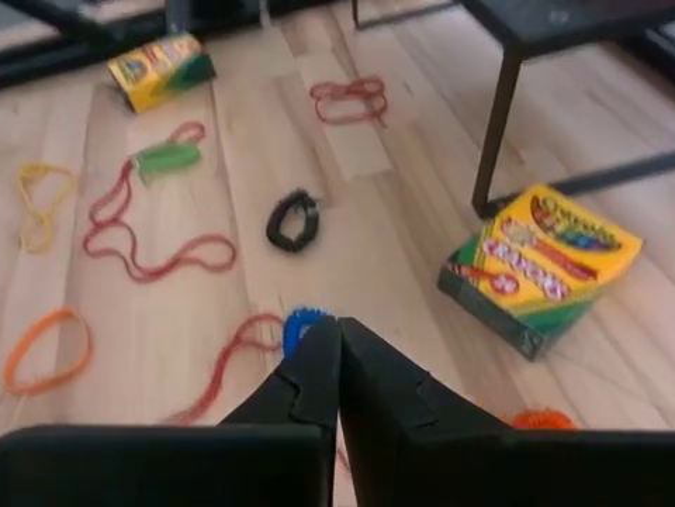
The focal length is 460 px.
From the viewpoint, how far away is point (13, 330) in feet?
1.016

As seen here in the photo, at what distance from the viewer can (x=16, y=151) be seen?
0.442 metres

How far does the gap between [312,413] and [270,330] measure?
0.239 m

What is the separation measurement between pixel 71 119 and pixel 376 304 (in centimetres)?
39.7

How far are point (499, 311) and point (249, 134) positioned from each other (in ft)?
0.901

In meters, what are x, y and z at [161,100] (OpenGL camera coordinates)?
(-0.187, 0.161, -0.467)

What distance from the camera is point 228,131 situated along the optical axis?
0.428m

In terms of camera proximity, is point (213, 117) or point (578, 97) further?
point (213, 117)

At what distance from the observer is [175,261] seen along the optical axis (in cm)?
33.7

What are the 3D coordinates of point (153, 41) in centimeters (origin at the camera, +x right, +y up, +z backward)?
(-22.2, 25.6, -53.4)

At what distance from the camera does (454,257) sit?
28.5 cm

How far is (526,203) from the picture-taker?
12.14 inches

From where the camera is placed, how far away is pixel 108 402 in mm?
272

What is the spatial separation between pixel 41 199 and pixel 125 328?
18.4cm

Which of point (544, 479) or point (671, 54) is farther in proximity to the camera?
point (671, 54)

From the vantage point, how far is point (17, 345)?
0.302m

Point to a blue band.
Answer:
(300,324)

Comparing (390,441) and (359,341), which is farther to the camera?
(359,341)
